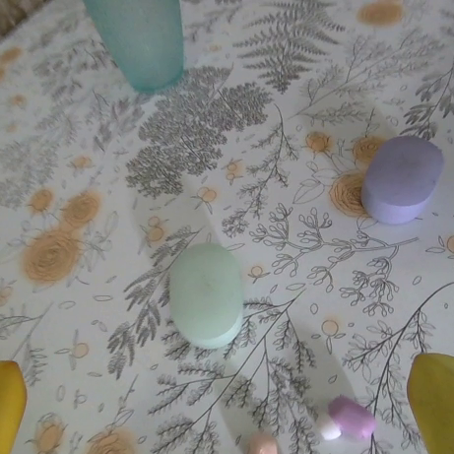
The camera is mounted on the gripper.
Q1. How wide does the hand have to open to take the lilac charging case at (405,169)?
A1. approximately 3.9 cm

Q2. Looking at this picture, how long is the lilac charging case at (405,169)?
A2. approximately 5.9 cm

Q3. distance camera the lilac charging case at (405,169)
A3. approximately 23.1 cm

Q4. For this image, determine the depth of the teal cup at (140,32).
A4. approximately 29.7 cm

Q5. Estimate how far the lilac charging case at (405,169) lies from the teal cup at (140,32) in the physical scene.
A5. approximately 22.0 cm

